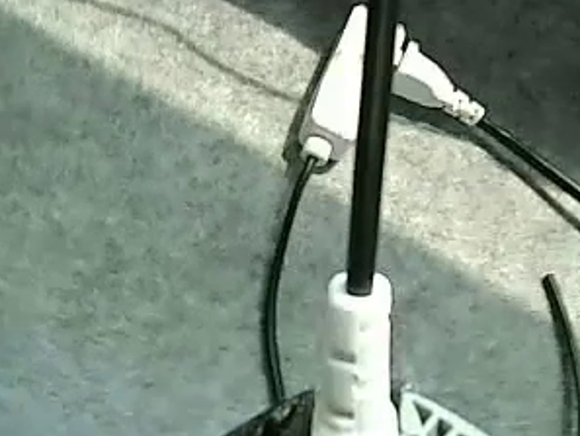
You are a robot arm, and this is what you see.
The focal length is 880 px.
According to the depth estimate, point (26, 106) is thirteen inches from the camera.
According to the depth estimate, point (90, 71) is thirteen inches from the camera.
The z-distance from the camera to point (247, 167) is thirteen inches.
